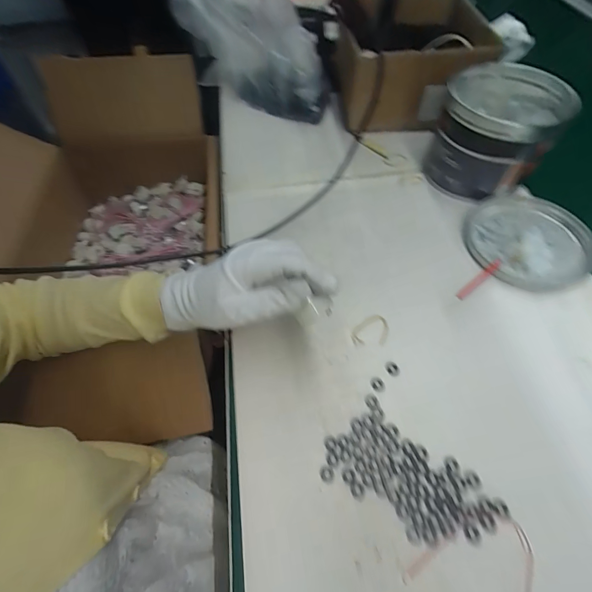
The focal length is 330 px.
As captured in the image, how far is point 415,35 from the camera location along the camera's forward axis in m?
0.521

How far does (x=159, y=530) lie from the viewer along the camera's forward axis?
312mm

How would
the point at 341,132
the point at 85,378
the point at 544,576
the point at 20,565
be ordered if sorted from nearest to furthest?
1. the point at 20,565
2. the point at 544,576
3. the point at 85,378
4. the point at 341,132

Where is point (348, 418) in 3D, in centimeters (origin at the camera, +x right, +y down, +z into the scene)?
(4.4, 10.4, 27.9)

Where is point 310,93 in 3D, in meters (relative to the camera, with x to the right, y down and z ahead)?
(0.021, -0.308, 0.492)

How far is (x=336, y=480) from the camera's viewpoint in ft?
0.836

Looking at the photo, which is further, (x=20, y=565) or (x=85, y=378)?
(x=85, y=378)

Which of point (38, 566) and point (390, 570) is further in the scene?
point (390, 570)

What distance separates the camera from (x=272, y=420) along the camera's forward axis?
27.7cm

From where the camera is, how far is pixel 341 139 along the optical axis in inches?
19.27

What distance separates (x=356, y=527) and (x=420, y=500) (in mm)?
52

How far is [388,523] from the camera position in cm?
24.0

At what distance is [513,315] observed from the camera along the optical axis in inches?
12.92

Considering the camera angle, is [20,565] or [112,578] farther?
[112,578]

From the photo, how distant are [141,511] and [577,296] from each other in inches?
18.68

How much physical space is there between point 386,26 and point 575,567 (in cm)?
65.6

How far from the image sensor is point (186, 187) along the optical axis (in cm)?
67.7

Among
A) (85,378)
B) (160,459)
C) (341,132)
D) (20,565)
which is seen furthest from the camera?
(341,132)

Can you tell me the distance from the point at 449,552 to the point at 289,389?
0.520 ft

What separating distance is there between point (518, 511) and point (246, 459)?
0.668ft

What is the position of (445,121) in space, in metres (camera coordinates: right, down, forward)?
(0.177, -0.208, 0.388)

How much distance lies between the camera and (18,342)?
11.96 inches

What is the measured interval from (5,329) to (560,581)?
18.60 inches
